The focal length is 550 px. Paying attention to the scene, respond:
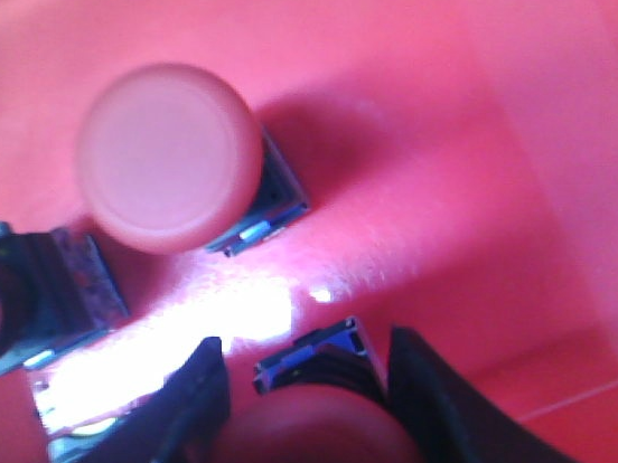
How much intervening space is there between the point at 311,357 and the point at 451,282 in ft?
0.26

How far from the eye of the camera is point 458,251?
17.6cm

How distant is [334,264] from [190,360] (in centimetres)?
8.6

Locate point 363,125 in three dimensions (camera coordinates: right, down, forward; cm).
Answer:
(1.8, -3.5, 18.0)

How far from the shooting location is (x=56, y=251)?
0.16 metres

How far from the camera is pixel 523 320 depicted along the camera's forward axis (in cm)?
17.3

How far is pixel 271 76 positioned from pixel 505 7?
7.8cm

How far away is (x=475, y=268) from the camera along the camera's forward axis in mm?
175

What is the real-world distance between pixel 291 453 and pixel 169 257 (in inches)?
4.64

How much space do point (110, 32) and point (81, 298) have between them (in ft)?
0.30

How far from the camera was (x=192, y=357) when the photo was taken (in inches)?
3.97

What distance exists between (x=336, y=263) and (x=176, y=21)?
0.10m

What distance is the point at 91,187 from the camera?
10.9 cm

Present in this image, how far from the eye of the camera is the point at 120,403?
18.4cm

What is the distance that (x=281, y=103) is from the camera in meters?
0.18

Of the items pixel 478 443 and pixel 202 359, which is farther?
pixel 202 359

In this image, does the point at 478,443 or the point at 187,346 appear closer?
the point at 478,443

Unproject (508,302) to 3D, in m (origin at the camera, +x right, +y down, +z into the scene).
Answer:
(0.062, 0.022, 0.174)

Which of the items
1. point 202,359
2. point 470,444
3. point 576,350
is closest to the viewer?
point 470,444

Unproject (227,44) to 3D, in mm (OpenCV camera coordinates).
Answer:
(-27, -63, 185)

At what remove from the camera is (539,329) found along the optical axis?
0.566ft

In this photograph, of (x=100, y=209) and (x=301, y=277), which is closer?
(x=100, y=209)

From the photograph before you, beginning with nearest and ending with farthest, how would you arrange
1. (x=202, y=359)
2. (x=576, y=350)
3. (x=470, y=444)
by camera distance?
(x=470, y=444), (x=202, y=359), (x=576, y=350)
